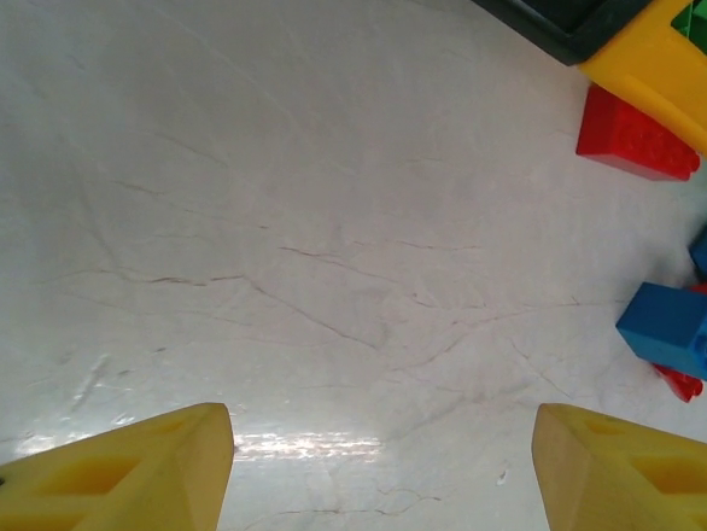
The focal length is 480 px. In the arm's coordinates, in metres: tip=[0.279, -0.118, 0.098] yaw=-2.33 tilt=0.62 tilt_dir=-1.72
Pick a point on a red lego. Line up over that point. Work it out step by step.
Red lego: at (620, 136)
Where the gripper would land: (262, 330)
Gap right in the picture ≈ 0.155 m
Gap up in the picture ≈ 0.070 m
Picture right, in the arm's axes = (cos(yaw), sin(yaw)) = (cos(-2.33), sin(-2.33)) = (-0.688, -0.725)
Picture up, in the arm's axes = (-sin(yaw), cos(yaw)) = (0.725, -0.688)
Move = gap right × picture right + gap up × picture up = 0.155 × (-0.688, -0.725) + 0.070 × (0.725, -0.688) = (-0.056, -0.161) m
Target = tip + move = (0.279, -0.118) + (-0.056, -0.161) = (0.223, -0.279) m
Distance to move = √((-0.056)² + (-0.161)²) = 0.170 m
Already lined up (within 0.02 m)? 0.170 ≥ 0.02, so no
